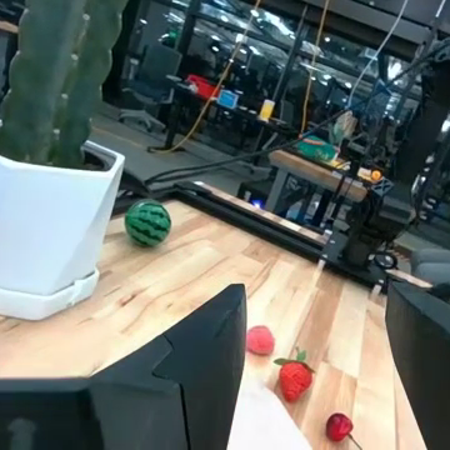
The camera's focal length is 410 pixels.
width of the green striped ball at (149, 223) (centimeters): 5.8
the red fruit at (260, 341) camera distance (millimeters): 425
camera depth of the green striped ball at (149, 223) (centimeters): 53.7
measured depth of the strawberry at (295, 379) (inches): 14.9
